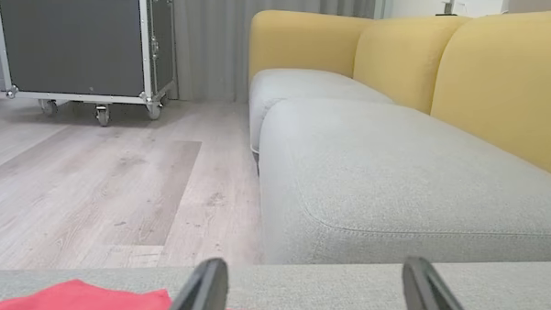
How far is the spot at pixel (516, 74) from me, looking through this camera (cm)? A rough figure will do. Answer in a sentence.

The estimated depth of the spot at pixel (516, 74) from the camera is 113cm.

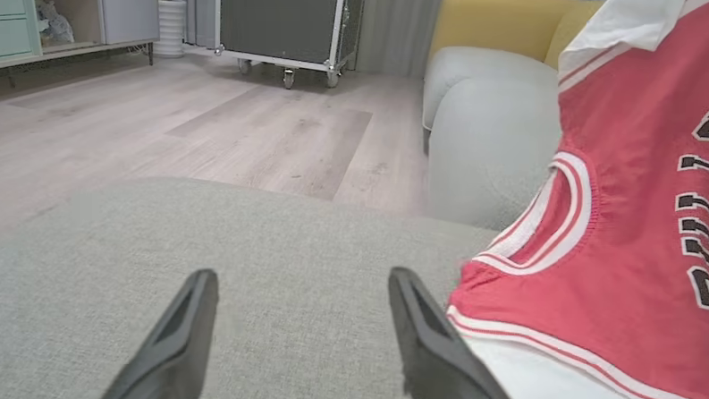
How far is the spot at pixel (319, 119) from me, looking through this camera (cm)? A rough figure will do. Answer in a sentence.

The estimated depth of the spot at pixel (319, 119) from the camera is 210cm.

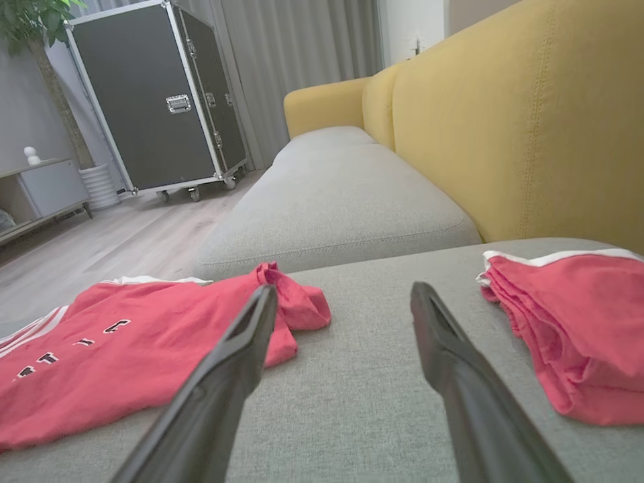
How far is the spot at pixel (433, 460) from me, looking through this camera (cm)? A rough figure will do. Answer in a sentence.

The estimated depth of the spot at pixel (433, 460) from the camera is 17cm.

